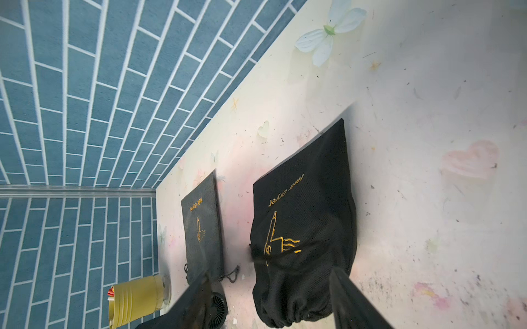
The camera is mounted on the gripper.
I need to center on the black pouch seen at (304, 223). Shift left or right?
[1] left [2] right
2
How deep is the black pouch seen at (304, 223) relative to the fingertips, in the gripper's pointing direction?
[1] 33.4 cm [2] 58.2 cm [3] 19.1 cm [4] 11.0 cm
4
